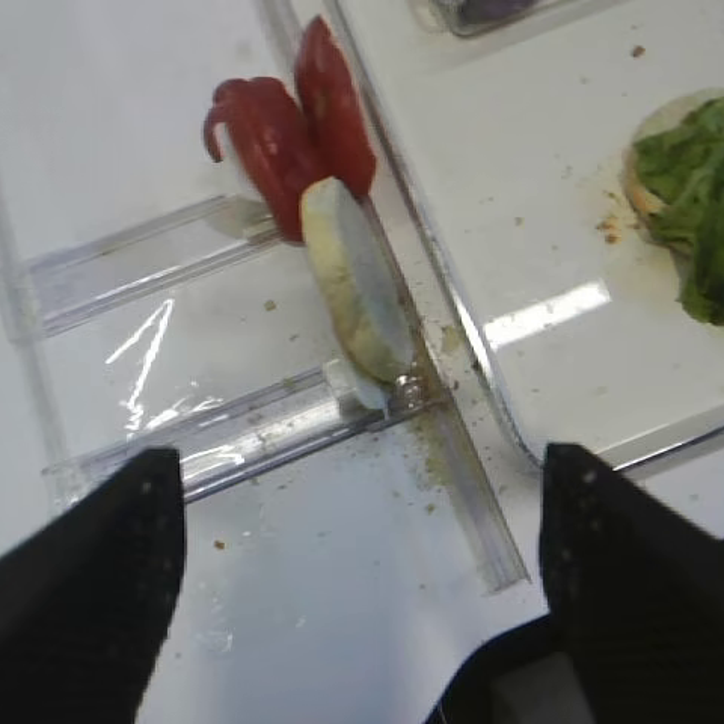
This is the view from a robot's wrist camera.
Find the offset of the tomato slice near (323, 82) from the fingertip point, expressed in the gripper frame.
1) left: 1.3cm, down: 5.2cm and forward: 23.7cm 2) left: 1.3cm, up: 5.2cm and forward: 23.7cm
2
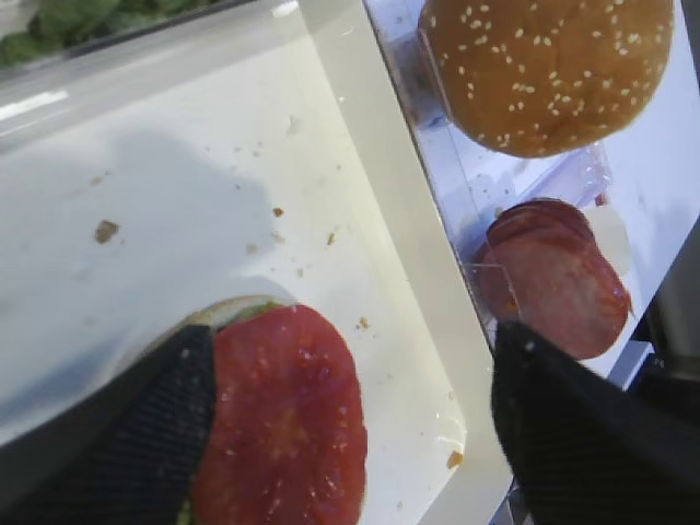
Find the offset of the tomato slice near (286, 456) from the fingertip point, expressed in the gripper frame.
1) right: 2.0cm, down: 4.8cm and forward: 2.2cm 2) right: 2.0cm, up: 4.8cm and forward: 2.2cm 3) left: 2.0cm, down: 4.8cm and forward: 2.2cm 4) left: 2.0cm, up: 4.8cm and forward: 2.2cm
3
